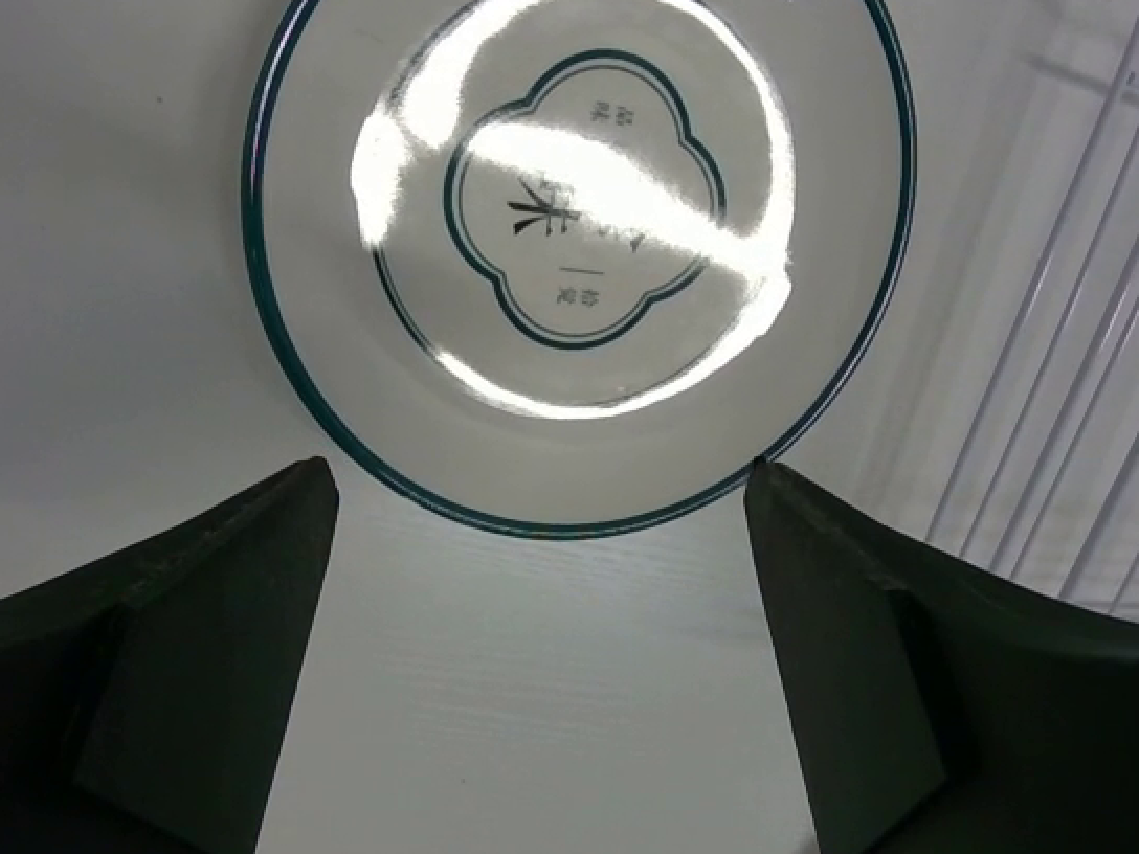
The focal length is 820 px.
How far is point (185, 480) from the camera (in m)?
0.212
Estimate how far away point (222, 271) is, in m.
0.198
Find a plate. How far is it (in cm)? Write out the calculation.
Pixel: (581, 139)
Opposite edges: (243, 205), (911, 205)
Size in pixels = 911 - 243 = 668 px
Real size ≈ 18.3 cm
Depth = focal length * real size / size in pixels = 820 * 18.3 / 668 = 22.5 cm
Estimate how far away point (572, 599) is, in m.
0.262
